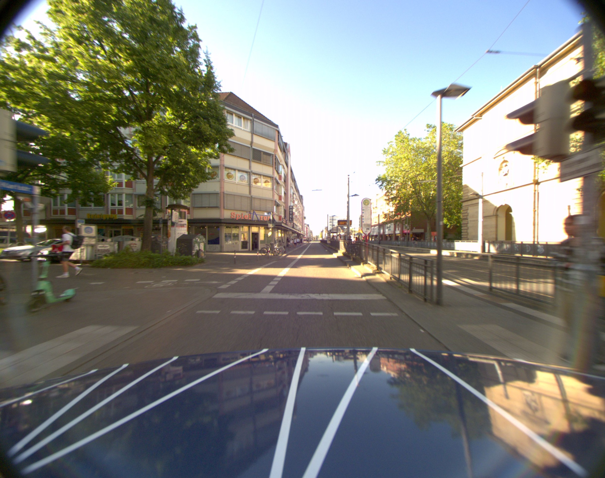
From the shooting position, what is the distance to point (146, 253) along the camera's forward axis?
11932 mm

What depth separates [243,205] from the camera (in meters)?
24.6

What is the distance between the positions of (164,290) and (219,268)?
16.9 ft

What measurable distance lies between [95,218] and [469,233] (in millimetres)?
43107

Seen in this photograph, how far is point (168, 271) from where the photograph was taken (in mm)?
10632

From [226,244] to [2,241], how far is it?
1580cm

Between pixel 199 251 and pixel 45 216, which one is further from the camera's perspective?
pixel 45 216

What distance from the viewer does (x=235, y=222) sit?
2299cm

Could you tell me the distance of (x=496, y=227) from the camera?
2201 centimetres

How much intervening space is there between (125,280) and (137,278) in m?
0.47

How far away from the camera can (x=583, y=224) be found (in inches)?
592

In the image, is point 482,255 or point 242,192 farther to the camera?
point 242,192

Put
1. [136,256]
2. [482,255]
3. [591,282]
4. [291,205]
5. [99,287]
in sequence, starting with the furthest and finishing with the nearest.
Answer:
[291,205] > [482,255] > [136,256] > [99,287] > [591,282]

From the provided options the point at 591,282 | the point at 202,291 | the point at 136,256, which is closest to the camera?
the point at 591,282

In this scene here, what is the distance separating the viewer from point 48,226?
24.4 meters

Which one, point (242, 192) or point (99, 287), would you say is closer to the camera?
point (99, 287)

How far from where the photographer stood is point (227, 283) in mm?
7821

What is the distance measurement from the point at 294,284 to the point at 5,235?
28040 mm

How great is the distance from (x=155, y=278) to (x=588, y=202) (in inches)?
1059

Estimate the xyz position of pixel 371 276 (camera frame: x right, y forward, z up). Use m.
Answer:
(2.62, 8.27, -1.35)

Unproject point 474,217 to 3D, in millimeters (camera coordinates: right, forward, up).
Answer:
(20476, 25530, 2878)

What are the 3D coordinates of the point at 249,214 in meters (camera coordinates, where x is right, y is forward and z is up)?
(-6.43, 25.33, 3.22)

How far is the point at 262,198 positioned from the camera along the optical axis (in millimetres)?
26178
